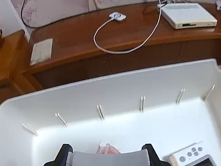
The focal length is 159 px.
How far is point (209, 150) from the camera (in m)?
0.187
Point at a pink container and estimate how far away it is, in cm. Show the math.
Pixel: (109, 150)
Opposite edges: (97, 149), (117, 148)
Span in the image = √((117 − 97)² + (149 − 148)²) = 20 px
True span ≈ 2.6 cm
Depth = focal length × true span / span in the image = 159 × 2.6 / 20 = 20.7 cm
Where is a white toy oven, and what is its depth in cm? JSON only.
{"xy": [196, 164], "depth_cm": 16.1}
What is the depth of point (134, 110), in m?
0.227
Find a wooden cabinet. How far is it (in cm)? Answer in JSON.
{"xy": [131, 31], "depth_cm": 74.1}
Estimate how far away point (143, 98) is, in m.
0.204
